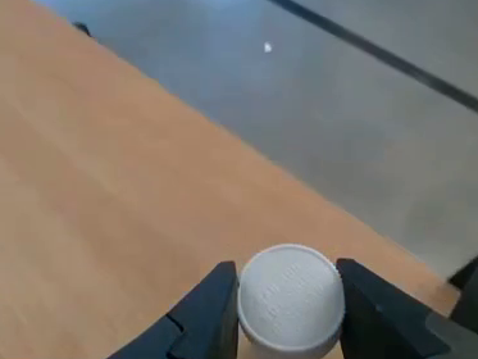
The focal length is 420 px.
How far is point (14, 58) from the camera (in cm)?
22.5
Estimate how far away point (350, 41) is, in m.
1.69
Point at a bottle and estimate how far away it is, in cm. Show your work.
Pixel: (288, 300)
Edge pixels: (290, 244), (290, 358)
Span in the image = 358 - 244 = 114 px
Physical span ≈ 2.8 cm
Depth = focal length * physical span / span in the image = 420 * 2.8 / 114 = 10.3 cm
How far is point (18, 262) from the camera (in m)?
0.17
